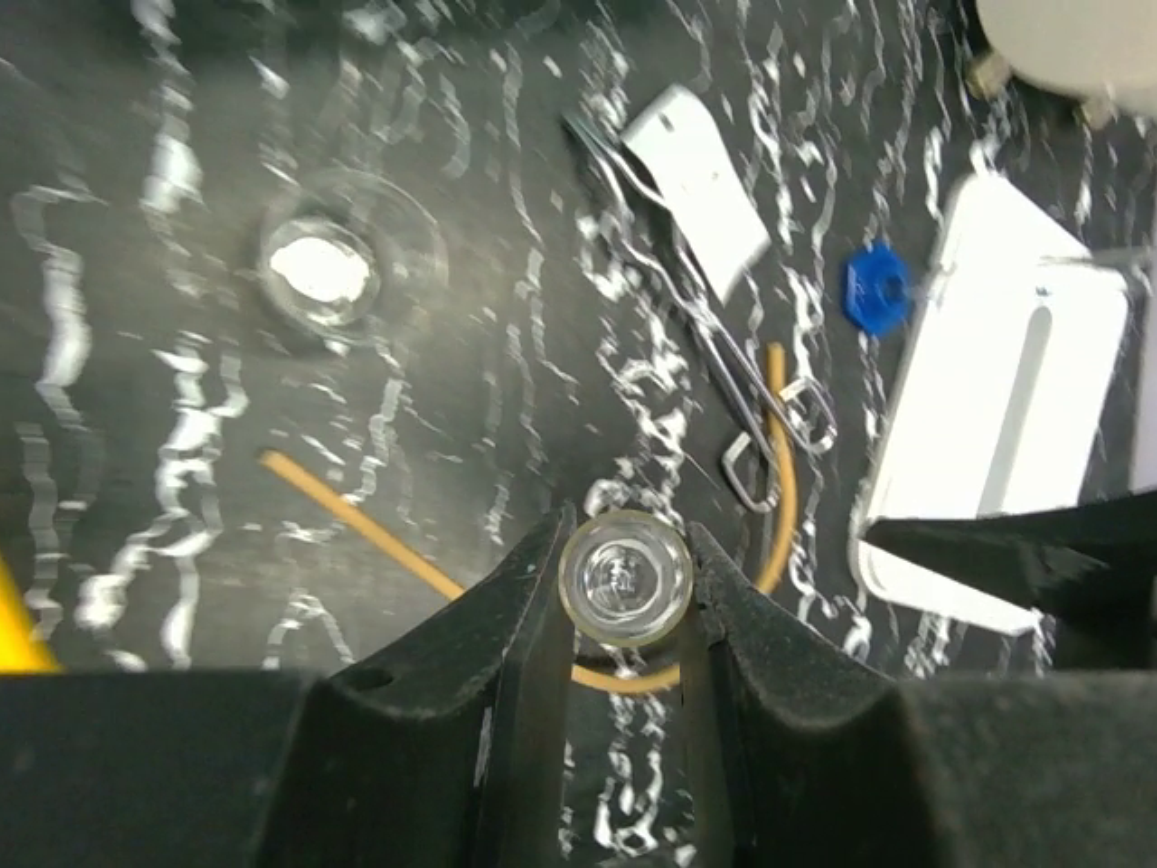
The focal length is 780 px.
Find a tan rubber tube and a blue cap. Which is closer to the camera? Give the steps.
Tan rubber tube: at (595, 679), depth ≈ 38.4 cm
Blue cap: at (877, 281), depth ≈ 47.7 cm
Comparison: 38.4 < 47.7
Answer: tan rubber tube
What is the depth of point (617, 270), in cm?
39.2
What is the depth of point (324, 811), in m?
0.042
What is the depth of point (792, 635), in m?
0.091
